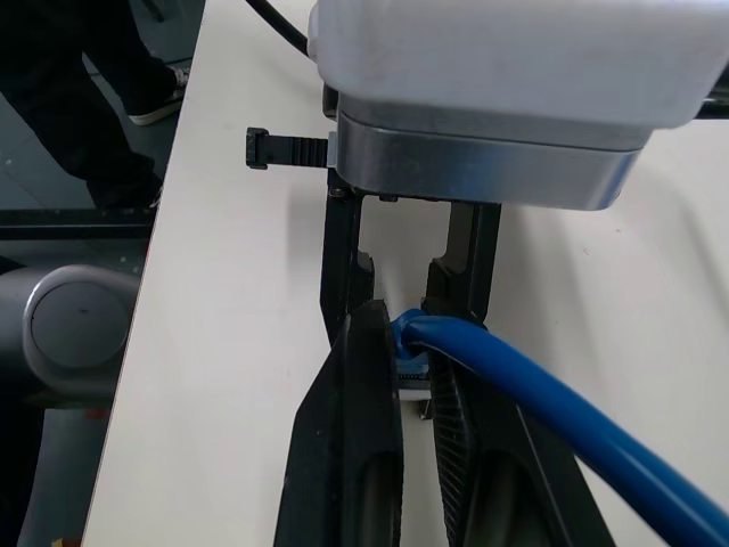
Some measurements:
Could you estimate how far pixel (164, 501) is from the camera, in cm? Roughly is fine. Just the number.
15

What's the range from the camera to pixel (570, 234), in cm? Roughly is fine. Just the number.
18

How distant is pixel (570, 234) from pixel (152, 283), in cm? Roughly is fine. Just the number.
17

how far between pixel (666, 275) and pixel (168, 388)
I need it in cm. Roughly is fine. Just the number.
19

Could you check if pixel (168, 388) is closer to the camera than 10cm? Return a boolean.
False

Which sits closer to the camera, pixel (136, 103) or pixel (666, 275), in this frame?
pixel (666, 275)

